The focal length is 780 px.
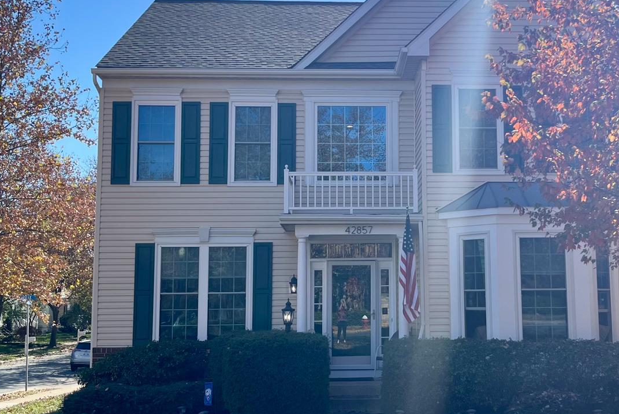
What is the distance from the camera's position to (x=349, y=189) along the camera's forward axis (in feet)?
51.5

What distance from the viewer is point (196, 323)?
1661 cm

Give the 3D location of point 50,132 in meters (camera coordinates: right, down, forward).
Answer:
(-6.39, -1.87, 20.29)

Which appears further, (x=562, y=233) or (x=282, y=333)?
(x=282, y=333)

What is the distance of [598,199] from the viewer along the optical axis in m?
8.13

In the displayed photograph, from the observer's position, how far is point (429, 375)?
11970 millimetres

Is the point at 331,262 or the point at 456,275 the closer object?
the point at 456,275

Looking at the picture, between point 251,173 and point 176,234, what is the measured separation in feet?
6.61

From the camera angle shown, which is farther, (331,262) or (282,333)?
(331,262)

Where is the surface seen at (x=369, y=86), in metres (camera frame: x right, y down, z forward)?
(1.29, -2.60, 16.69)

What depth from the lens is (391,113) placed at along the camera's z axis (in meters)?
16.6

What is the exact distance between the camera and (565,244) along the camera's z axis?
8719 mm

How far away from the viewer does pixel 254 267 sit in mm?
16672

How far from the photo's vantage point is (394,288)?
16435 mm

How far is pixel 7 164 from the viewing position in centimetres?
2042

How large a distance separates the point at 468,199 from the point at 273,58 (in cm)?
583

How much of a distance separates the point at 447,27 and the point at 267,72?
13.2ft

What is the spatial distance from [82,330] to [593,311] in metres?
50.9

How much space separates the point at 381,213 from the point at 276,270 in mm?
2738

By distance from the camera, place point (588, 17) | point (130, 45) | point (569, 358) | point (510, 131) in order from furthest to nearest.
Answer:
point (130, 45) > point (510, 131) > point (569, 358) > point (588, 17)

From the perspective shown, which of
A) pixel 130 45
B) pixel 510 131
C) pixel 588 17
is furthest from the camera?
pixel 130 45

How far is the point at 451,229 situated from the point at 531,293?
1907 millimetres

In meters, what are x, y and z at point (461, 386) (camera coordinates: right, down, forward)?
(2.32, 2.75, 11.75)
